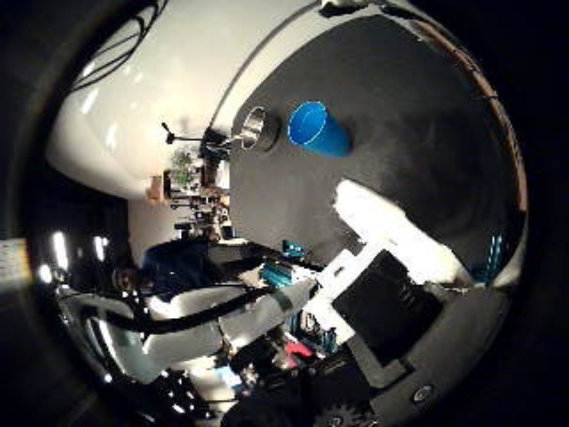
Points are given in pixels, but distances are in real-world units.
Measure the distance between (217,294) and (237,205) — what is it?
57.0 centimetres

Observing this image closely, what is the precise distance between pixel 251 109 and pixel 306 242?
832mm

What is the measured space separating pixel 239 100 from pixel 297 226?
1023mm

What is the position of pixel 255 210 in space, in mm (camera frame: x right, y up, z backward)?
(-137, -4, -629)

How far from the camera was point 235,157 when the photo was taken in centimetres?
85.1

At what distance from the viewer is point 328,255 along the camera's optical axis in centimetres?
34.2

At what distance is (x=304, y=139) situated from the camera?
0.265m

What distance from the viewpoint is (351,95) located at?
26.5 cm

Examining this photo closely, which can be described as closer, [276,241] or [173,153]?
[276,241]

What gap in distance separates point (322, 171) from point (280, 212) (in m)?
0.215

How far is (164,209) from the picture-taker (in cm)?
435.1

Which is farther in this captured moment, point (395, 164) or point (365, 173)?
point (365, 173)

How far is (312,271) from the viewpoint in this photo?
0.490m

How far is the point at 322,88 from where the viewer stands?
1.078 feet

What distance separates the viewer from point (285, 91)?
0.465 meters

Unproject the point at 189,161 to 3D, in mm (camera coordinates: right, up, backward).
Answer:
(-1180, 610, -1419)

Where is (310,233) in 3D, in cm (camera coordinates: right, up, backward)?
(7.5, -6.9, -38.7)

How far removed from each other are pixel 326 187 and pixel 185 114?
4.125 ft

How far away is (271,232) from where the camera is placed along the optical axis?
0.535 meters

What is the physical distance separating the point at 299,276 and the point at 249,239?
309 millimetres

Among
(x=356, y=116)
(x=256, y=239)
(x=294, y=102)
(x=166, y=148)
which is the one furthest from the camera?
(x=166, y=148)

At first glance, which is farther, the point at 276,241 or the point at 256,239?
the point at 256,239

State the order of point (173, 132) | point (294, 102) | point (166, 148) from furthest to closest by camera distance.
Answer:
point (166, 148)
point (173, 132)
point (294, 102)
